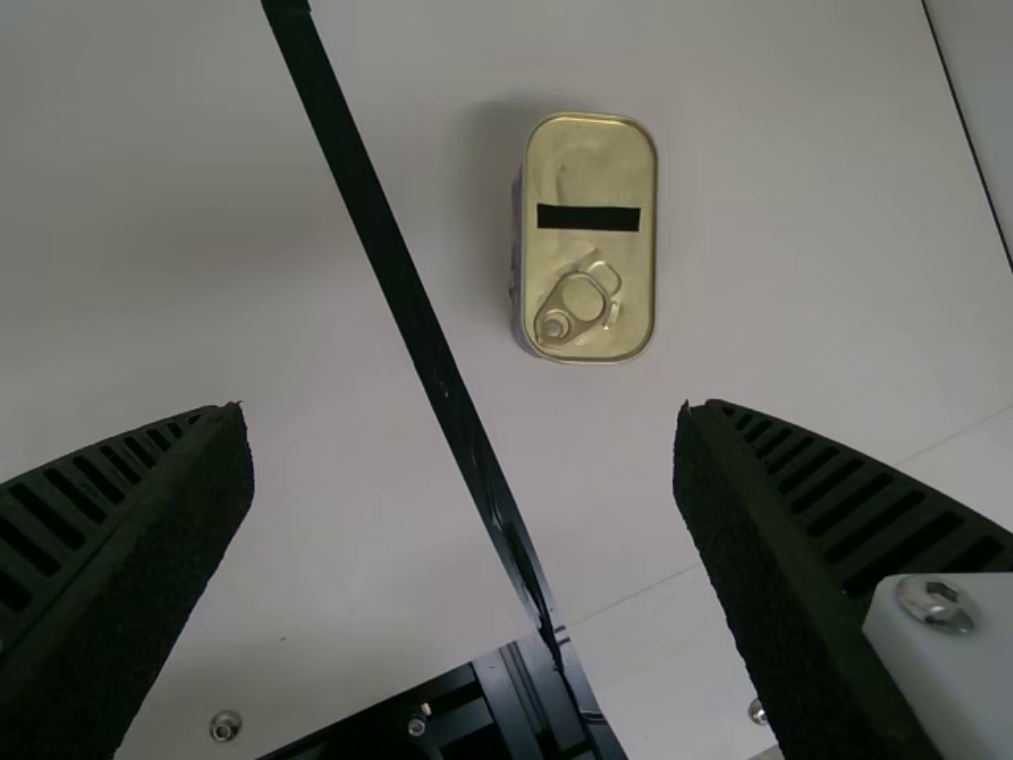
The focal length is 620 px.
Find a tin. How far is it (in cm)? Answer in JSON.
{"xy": [586, 189], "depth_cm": 25.4}
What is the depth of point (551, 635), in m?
0.30
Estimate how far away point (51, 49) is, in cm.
26.4
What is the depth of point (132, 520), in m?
0.08
